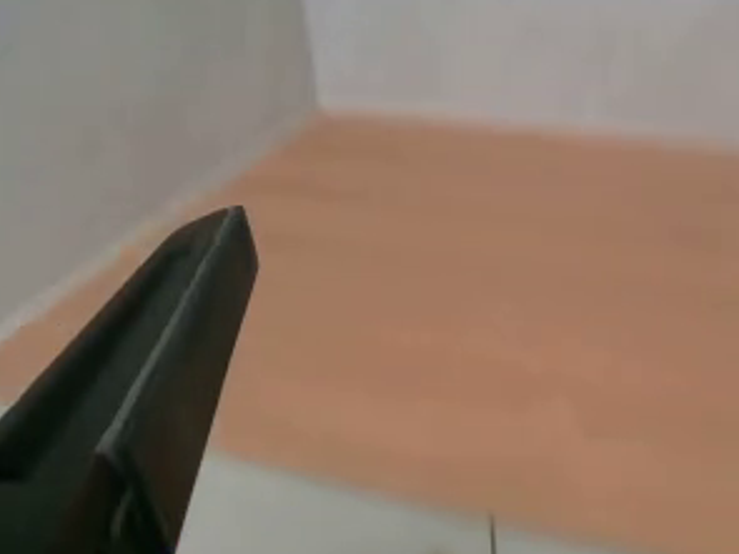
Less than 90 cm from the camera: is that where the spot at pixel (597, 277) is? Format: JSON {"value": true}
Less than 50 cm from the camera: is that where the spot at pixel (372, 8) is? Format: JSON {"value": false}
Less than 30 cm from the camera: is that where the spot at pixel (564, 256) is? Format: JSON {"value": false}
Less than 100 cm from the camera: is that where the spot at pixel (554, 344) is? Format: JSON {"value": true}
